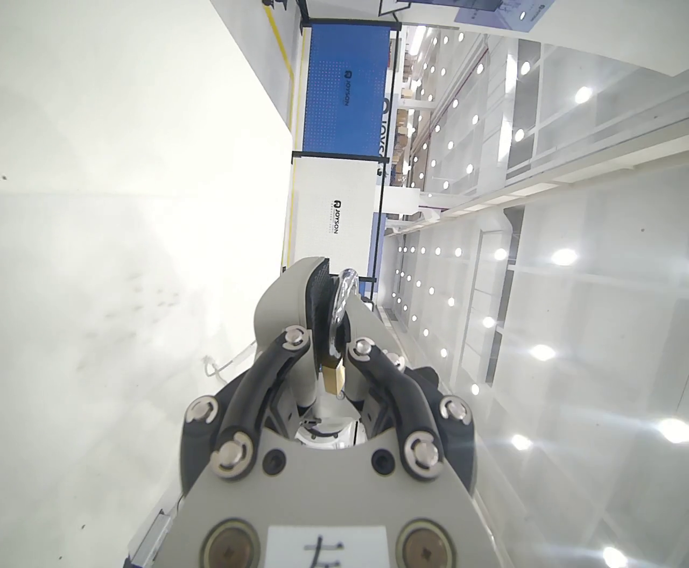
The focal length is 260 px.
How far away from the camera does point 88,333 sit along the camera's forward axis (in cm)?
18.7

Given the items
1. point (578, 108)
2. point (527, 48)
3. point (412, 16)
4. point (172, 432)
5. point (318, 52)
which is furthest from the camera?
point (527, 48)

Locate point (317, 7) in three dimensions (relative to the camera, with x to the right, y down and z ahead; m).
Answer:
(-0.178, -2.970, 2.554)

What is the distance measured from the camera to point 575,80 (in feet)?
13.281

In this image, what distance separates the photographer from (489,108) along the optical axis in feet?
18.027

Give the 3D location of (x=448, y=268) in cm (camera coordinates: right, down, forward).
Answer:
(297.9, -41.4, 666.4)

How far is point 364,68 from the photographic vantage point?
9.070 feet

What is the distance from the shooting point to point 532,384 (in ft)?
16.192

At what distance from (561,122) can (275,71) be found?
17.054 feet

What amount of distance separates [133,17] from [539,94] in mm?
7019

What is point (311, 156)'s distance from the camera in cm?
302.5

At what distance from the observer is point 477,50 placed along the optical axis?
213.82 inches

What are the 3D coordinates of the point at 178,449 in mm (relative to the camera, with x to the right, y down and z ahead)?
(-216, 228, 342)

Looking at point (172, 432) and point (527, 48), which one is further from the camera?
point (527, 48)

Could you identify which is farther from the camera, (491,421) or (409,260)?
(409,260)

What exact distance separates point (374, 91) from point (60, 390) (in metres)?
3.518

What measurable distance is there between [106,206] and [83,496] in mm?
244

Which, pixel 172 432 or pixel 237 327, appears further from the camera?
pixel 237 327

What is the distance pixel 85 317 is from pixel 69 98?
0.149 meters

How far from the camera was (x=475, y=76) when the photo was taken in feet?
19.021

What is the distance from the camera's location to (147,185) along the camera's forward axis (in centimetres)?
22.6

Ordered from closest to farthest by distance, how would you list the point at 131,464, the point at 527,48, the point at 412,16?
the point at 131,464, the point at 412,16, the point at 527,48

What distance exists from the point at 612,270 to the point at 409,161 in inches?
202.44
